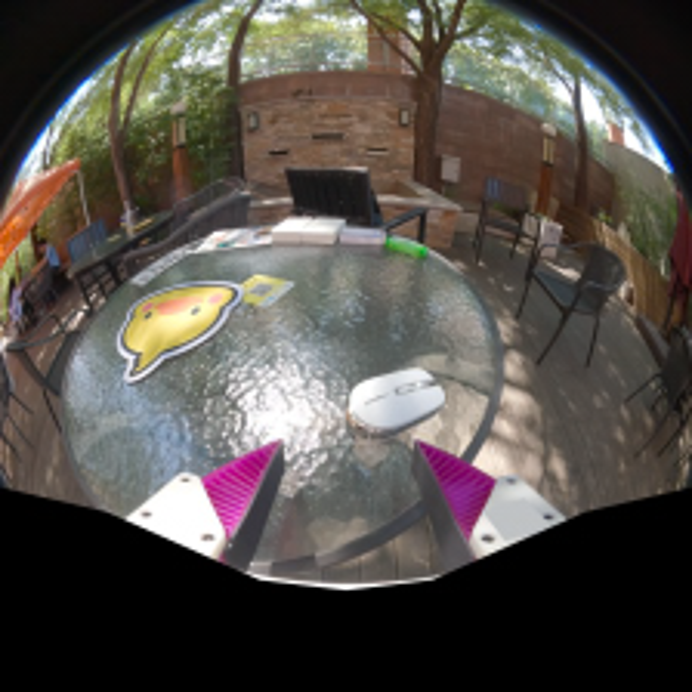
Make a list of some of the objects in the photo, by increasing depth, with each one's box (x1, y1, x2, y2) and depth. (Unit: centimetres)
- white computer mouse: [349, 368, 445, 432]; 23.9 cm
- yellow bird mouse pad: [117, 281, 244, 383]; 35.4 cm
- yellow card: [241, 275, 293, 306]; 42.8 cm
- green bottle: [386, 235, 429, 260]; 54.9 cm
- white box: [300, 216, 346, 244]; 57.0 cm
- white box: [272, 216, 309, 244]; 57.1 cm
- black metal patio chair: [120, 192, 250, 278]; 85.0 cm
- black metal patio chair: [284, 167, 426, 244]; 96.3 cm
- black metal patio chair: [473, 176, 534, 263]; 205.1 cm

